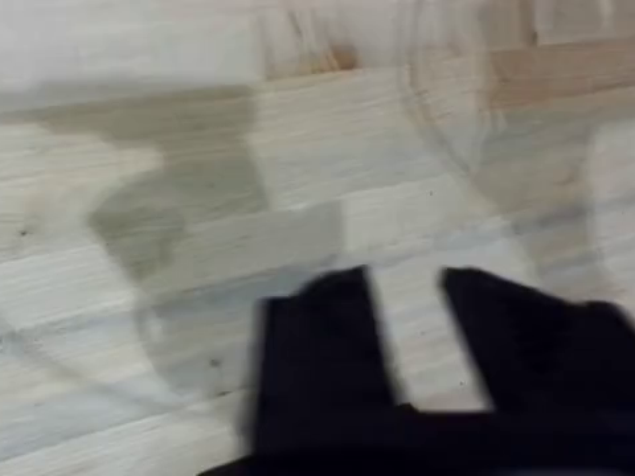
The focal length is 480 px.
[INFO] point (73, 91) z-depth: 0.301 meters
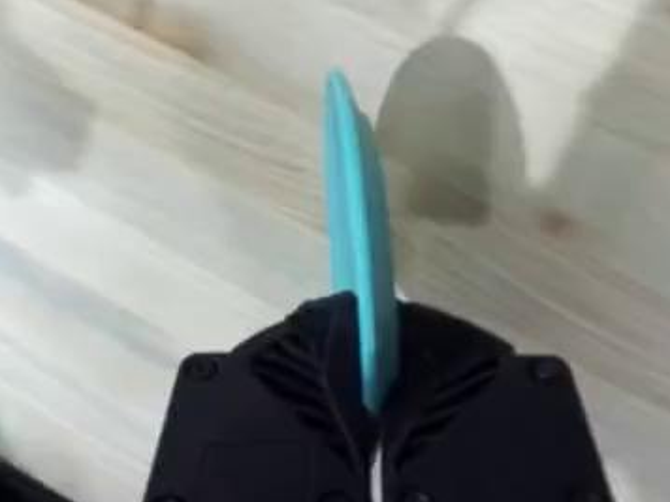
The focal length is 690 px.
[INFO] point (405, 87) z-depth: 0.271 meters
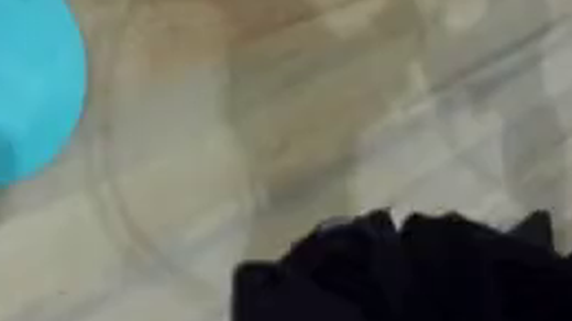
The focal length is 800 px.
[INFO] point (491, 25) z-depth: 0.714 meters
